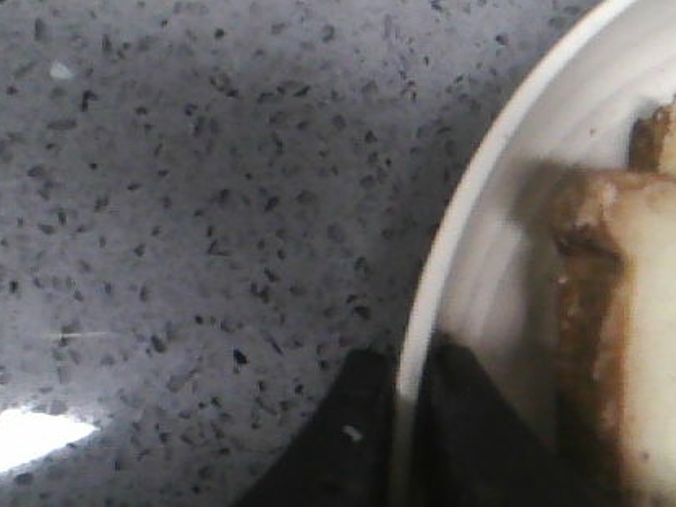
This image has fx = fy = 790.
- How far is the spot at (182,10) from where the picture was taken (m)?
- 0.134 meters.
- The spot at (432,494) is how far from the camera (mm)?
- 106 millimeters.
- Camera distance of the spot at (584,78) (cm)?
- 13.1 centimeters.
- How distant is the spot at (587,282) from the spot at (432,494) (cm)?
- 4.1 centimeters.
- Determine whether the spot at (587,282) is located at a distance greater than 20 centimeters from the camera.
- Nope.
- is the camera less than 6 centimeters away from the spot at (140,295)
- Nope.
